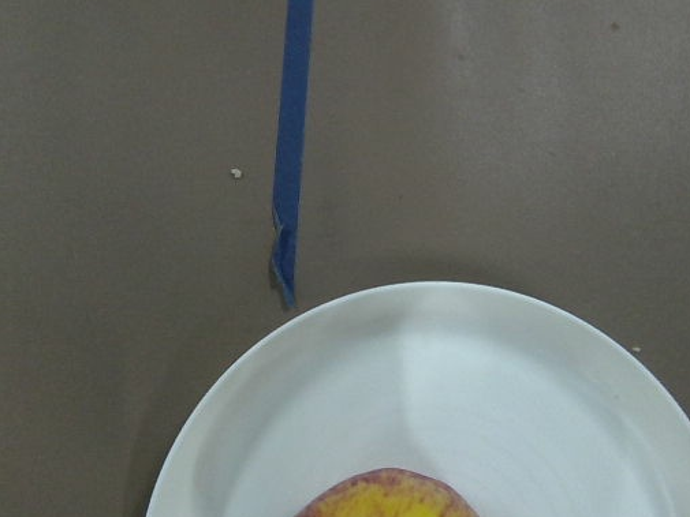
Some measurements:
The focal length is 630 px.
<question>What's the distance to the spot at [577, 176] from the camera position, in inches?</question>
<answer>Approximately 9.1 in</answer>
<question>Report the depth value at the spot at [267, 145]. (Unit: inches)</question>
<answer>Approximately 9.2 in</answer>
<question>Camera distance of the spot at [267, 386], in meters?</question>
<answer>Approximately 0.206 m</answer>
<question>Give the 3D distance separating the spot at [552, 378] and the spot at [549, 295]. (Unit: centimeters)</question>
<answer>Approximately 3.1 cm</answer>
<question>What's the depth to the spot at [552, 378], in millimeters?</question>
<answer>Approximately 210 mm</answer>
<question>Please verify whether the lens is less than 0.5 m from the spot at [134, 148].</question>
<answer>Yes</answer>
